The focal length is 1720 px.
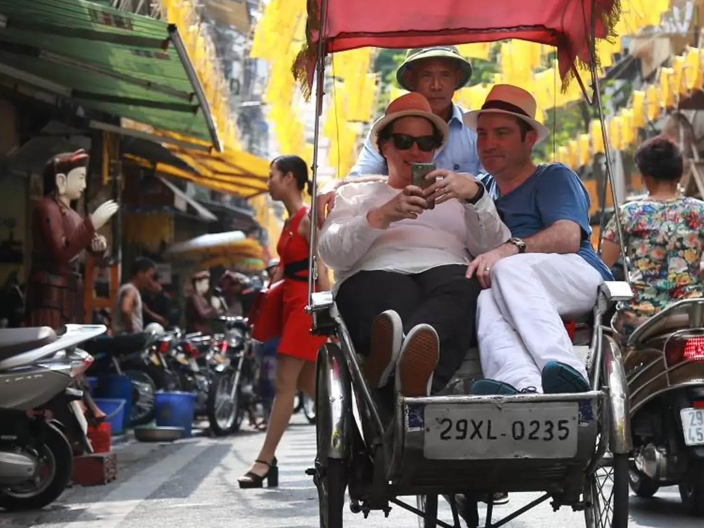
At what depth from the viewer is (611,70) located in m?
38.2

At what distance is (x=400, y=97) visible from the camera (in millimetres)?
6232

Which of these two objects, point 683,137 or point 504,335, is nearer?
point 504,335

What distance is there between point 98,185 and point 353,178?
690 inches

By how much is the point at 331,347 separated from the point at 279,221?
5789 cm

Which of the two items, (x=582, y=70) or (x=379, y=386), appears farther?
(x=582, y=70)

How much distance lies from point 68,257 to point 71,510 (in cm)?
207

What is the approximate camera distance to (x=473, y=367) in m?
6.00

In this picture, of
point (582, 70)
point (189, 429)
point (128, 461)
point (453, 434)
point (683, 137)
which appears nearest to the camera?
point (453, 434)

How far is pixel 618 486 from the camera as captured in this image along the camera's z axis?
18.0 feet

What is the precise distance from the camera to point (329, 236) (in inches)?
242

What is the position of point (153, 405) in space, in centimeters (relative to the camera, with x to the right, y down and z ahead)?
(-183, 131, 1615)

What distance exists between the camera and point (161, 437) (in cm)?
1575

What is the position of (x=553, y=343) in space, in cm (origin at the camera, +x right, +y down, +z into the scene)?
(67, 27, 571)

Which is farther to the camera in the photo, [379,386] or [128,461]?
[128,461]

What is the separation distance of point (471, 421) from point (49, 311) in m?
5.91

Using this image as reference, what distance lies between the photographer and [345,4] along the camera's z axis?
7.41 metres

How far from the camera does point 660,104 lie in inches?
937

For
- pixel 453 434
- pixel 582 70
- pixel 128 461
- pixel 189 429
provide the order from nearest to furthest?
pixel 453 434
pixel 582 70
pixel 128 461
pixel 189 429

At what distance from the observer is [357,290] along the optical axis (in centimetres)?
609

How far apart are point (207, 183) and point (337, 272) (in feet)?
62.5

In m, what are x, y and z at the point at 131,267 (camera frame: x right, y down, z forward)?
(-3.99, 0.05, 31.43)

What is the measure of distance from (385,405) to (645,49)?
29.4m
